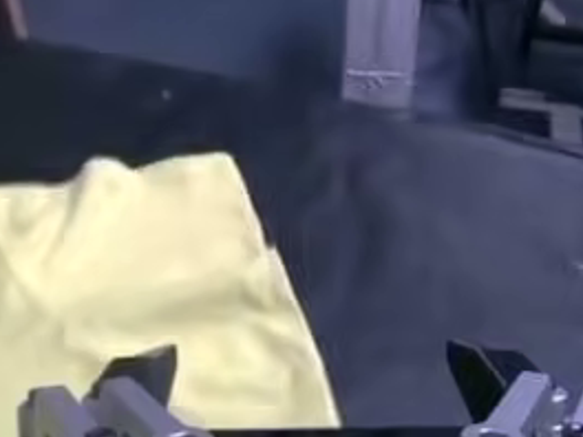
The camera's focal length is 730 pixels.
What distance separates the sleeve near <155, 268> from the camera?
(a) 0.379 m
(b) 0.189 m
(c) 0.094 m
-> (a)
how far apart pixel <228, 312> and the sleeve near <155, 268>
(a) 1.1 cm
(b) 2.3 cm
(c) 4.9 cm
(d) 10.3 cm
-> (c)
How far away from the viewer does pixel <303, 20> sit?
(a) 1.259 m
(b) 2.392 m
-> (b)
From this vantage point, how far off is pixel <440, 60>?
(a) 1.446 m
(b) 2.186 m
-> (b)
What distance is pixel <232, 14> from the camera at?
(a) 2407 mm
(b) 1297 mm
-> (a)
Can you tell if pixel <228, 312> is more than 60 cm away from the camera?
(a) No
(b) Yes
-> (a)
